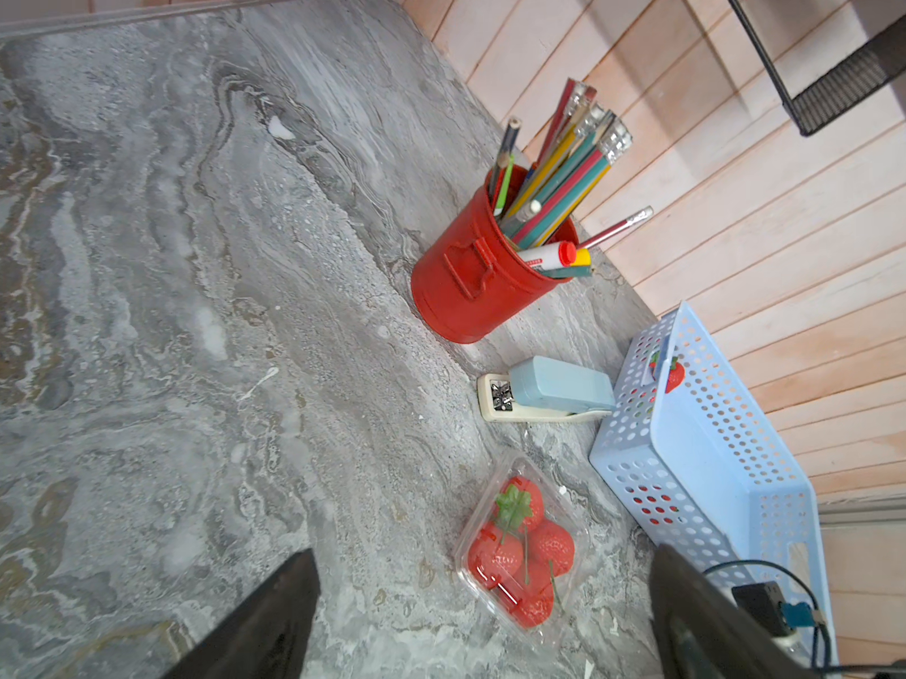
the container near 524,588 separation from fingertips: 19cm
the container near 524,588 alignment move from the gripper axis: 3cm to the right; 16cm down
